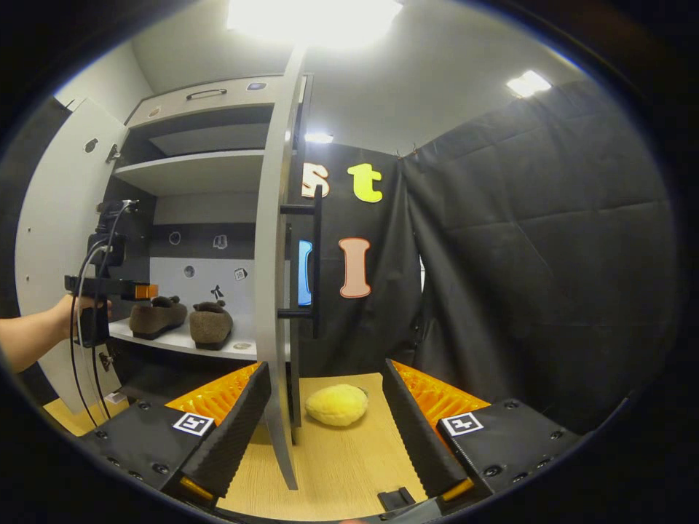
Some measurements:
Which has the larger depth value, the point at [244, 171] or the point at [413, 208]? Answer: point at [413, 208]
Is the point at [157, 129] less than 7 inches from the camera? (Y/N) Answer: N.
How far is the point at [204, 127] from where the picture was taken? Answer in inches. Round it. Answer: 17
From where this photo was taken, how far away is the point at [329, 183]? Answer in inches. Round it. Answer: 43
Please tell me the depth of the point at [339, 399] as seen from the camera. Answer in inches. Round it. Answer: 22
